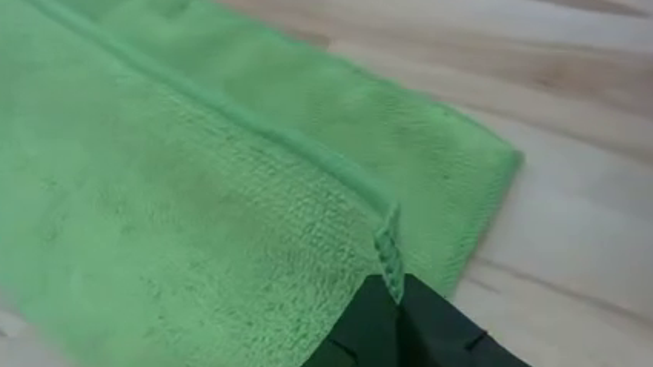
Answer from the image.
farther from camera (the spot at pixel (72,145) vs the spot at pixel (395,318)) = the spot at pixel (72,145)
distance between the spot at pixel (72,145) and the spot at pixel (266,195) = 4.1 inches
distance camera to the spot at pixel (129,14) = 10.8 inches
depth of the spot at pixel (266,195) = 8.0 inches
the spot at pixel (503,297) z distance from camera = 7.1 inches
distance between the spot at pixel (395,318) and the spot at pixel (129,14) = 9.9 inches
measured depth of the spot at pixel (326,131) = 8.7 inches
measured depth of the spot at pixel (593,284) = 6.9 inches
